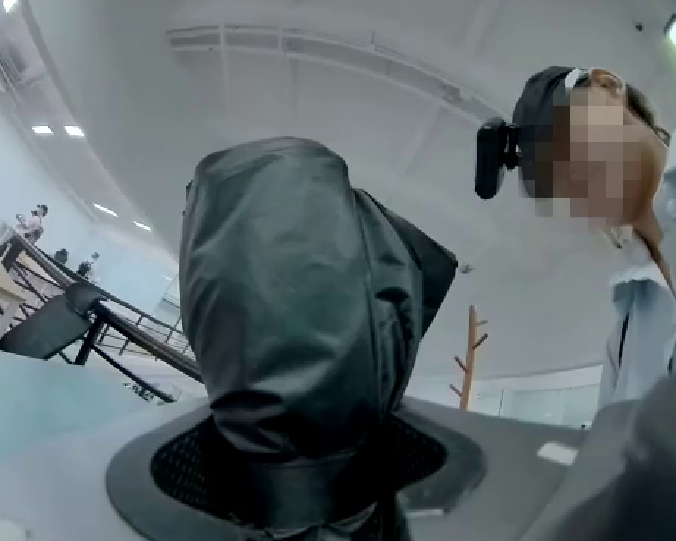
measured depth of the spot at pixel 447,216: 2.91 metres
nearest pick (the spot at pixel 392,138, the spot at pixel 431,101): the spot at pixel 431,101
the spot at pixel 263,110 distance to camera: 2.30 metres
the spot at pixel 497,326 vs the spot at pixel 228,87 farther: the spot at pixel 497,326
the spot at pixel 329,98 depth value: 2.05 metres
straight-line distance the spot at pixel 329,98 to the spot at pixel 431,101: 1.03 metres
